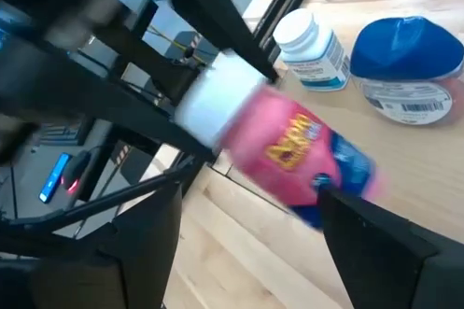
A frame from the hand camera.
up/down in my cam frame to face the white cap at 228,83
Up.
